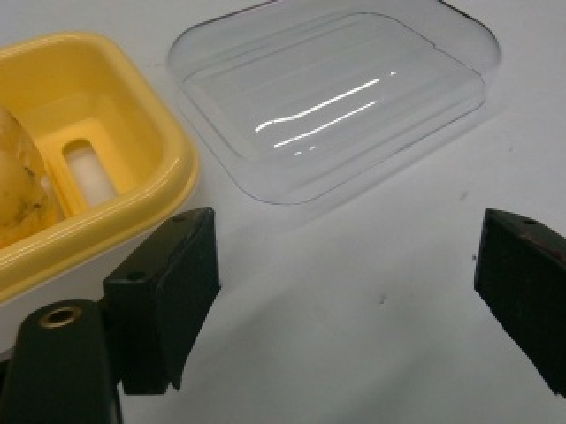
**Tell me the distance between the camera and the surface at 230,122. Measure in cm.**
It's about 16.5 centimetres away.

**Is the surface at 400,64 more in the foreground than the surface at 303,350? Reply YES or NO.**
NO

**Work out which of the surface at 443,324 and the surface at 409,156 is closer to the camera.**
The surface at 443,324.

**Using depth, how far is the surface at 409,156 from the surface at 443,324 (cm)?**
That's roughly 6.8 centimetres.

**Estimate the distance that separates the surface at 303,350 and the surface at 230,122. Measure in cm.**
roughly 9.9 centimetres

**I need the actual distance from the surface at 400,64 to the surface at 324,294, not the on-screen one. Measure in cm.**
I'd say 12.8 centimetres.

